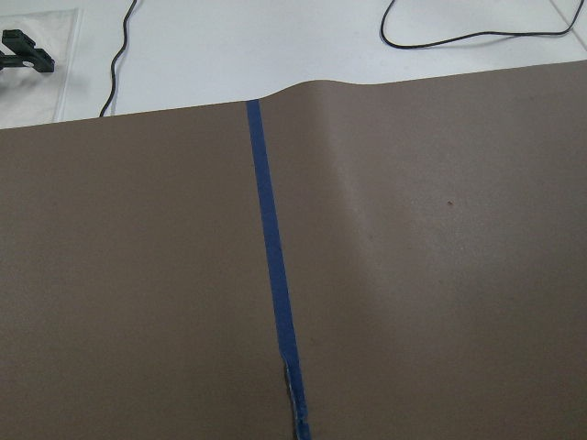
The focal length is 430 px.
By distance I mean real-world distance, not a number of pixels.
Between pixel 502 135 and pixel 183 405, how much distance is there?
28.4 centimetres

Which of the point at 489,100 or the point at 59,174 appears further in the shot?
the point at 489,100

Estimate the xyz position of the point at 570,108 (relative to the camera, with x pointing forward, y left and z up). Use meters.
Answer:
(0.330, -0.214, 0.089)

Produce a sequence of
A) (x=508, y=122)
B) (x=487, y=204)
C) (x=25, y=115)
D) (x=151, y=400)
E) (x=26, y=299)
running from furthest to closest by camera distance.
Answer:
(x=25, y=115), (x=508, y=122), (x=487, y=204), (x=26, y=299), (x=151, y=400)

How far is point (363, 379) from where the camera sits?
23.4 cm

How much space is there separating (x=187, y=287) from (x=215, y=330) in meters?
0.033

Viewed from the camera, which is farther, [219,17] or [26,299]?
[219,17]

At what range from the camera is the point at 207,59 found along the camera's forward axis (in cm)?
51.7

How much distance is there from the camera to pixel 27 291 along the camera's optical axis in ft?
0.865

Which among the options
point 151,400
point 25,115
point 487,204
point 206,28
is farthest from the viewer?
point 206,28

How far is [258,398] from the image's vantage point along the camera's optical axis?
0.231 metres

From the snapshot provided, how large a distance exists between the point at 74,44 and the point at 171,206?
37.2 centimetres

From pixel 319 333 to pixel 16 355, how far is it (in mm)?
176

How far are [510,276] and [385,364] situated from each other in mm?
96

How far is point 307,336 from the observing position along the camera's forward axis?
0.808ft

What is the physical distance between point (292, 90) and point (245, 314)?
0.184m

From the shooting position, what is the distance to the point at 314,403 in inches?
9.01

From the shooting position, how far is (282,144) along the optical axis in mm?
316

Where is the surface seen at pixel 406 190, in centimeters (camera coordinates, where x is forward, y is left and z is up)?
(29.5, -7.8, 2.2)

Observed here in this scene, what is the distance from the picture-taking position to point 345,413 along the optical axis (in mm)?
226

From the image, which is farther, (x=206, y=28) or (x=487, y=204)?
(x=206, y=28)

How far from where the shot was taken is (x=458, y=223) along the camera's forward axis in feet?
0.923

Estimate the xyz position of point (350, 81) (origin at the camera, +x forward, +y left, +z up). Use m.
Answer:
(0.500, -0.067, 0.166)
